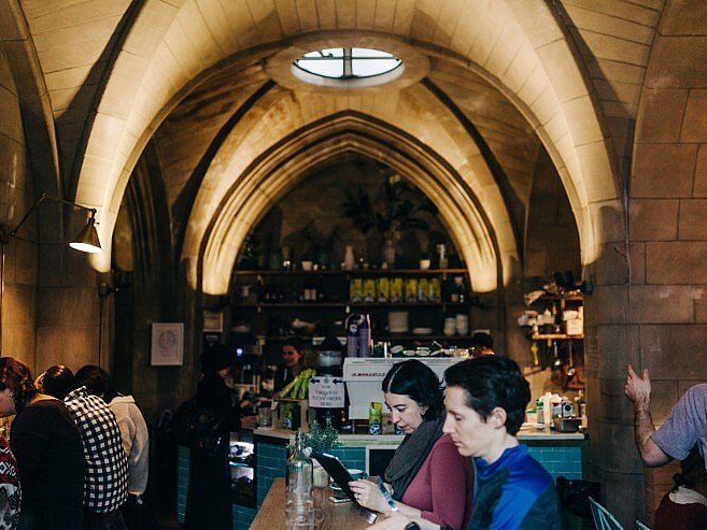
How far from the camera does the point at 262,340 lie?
33.7 feet

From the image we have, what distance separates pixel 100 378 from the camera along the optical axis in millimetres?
4317

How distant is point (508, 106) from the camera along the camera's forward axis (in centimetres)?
792

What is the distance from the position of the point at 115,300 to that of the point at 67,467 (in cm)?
569

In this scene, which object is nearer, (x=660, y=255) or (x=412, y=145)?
(x=660, y=255)

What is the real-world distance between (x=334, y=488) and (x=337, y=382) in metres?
1.70

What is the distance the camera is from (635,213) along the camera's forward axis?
5.47 metres

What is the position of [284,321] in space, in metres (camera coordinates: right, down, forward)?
(-0.92, 0.76, 10.30)

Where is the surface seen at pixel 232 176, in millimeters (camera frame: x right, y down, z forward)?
(-1437, -1051, 9193)

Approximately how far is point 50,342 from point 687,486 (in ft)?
13.2

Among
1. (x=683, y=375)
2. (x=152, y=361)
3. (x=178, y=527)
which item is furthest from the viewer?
(x=152, y=361)

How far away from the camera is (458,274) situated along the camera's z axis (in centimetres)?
1043

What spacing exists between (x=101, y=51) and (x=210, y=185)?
144 inches

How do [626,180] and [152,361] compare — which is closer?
[626,180]

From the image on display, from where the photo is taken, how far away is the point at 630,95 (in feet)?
17.7

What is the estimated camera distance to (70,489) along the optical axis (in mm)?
3297

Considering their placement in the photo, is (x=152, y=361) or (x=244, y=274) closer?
(x=152, y=361)

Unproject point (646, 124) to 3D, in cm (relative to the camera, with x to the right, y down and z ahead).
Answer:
(202, -97, 535)

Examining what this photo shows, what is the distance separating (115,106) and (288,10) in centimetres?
170

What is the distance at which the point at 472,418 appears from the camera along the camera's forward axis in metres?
2.05

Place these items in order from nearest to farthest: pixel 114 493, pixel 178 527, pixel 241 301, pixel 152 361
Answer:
1. pixel 114 493
2. pixel 178 527
3. pixel 152 361
4. pixel 241 301

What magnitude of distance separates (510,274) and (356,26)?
370cm

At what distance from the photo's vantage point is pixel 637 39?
517 centimetres
